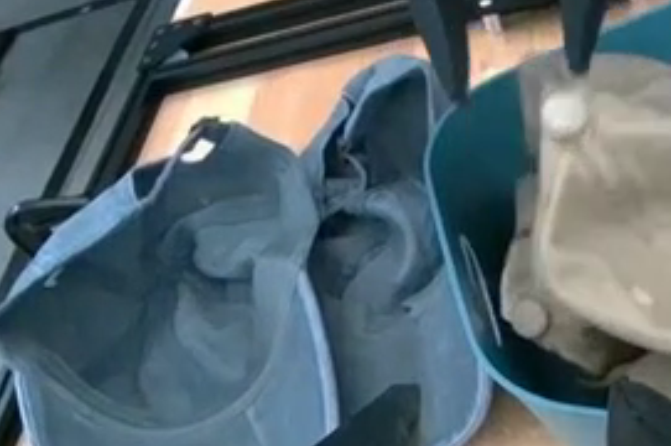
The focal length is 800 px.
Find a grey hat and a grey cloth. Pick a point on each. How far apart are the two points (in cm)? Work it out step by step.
Grey hat: pixel (159, 335), depth: about 51.3 cm
Grey cloth: pixel (377, 273), depth: about 48.9 cm
Offset in the image plane: about 14.7 cm
Depth offset = 51.3 - 48.9 = 2.4 cm
Total distance = sqrt(offset in the image plane^2 + depth offset^2) = sqrt(14.7^2 + 2.4^2) = 14.9 cm
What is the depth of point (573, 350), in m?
0.314
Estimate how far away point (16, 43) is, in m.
2.934
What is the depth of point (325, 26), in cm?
67.2
